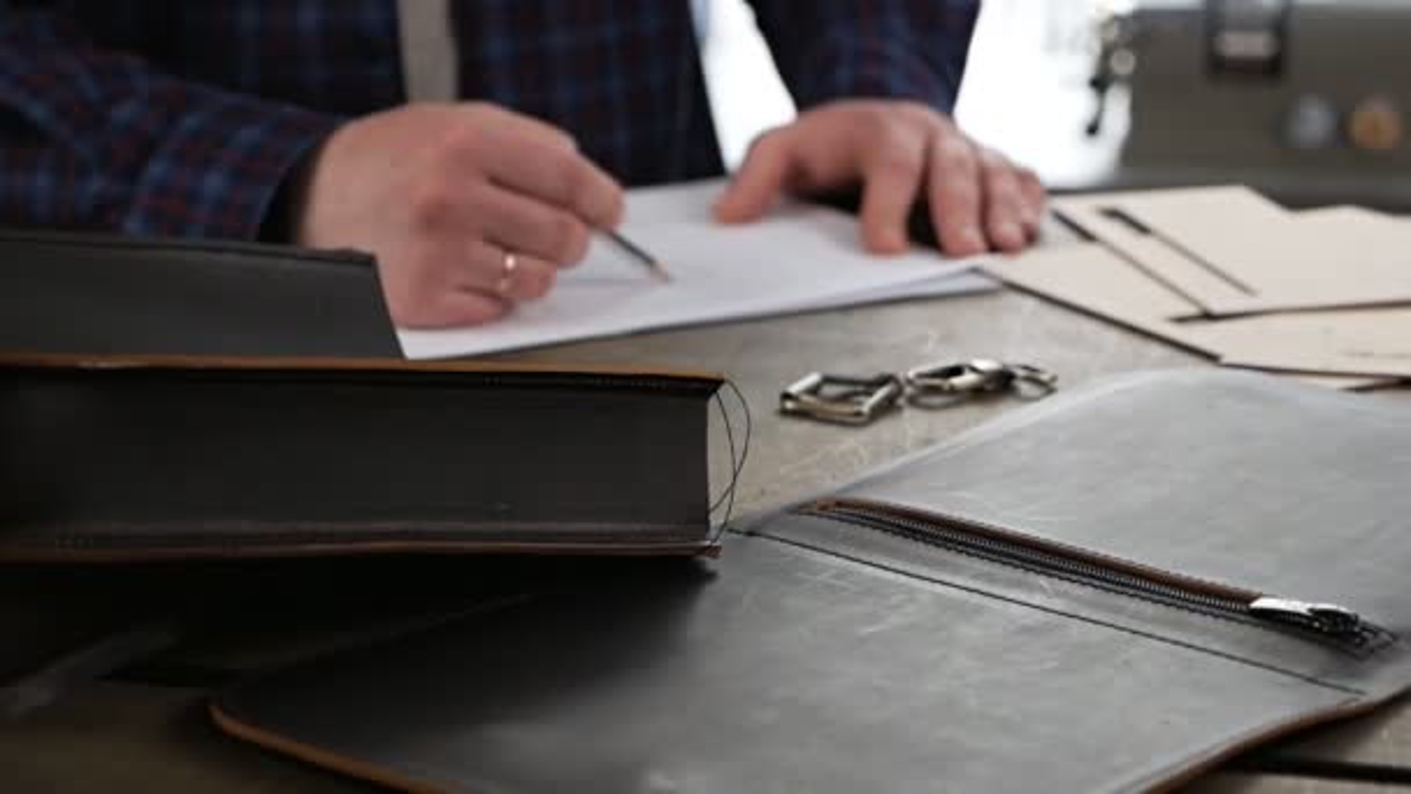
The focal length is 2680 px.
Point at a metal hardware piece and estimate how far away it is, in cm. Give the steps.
Pixel: (980, 379)
Edges: (903, 377), (1057, 379)
Apparent span = √((1057 − 903)² + (379 − 377)²) = 154 px
Physical span ≈ 4.6 cm
Depth = focal length × physical span ÷ apparent span = 2680 × 4.6 ÷ 154 = 80.1 cm
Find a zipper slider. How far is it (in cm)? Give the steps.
Pixel: (1307, 614)
Edges: (1249, 604), (1361, 623)
Apparent span = √((1361 − 1249)² + (623 − 604)²) = 114 px
Physical span ≈ 2.5 cm
Depth = focal length × physical span ÷ apparent span = 2680 × 2.5 ÷ 114 = 58.8 cm
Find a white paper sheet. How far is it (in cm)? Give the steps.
Pixel: (706, 275)
Edges: (400, 330), (980, 261)
Apparent span = √((980 − 400)² + (330 − 261)²) = 584 px
Physical span ≈ 20.5 cm
Depth = focal length × physical span ÷ apparent span = 2680 × 20.5 ÷ 584 = 94.1 cm
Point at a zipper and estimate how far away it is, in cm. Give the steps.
Pixel: (1108, 574)
Edges: (797, 509), (1391, 639)
Apparent span = √((1391 − 797)² + (639 − 509)²) = 608 px
Physical span ≈ 14.2 cm
Depth = focal length × physical span ÷ apparent span = 2680 × 14.2 ÷ 608 = 62.6 cm
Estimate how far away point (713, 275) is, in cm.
94.2
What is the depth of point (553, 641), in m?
0.603
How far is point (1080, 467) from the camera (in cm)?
68.8
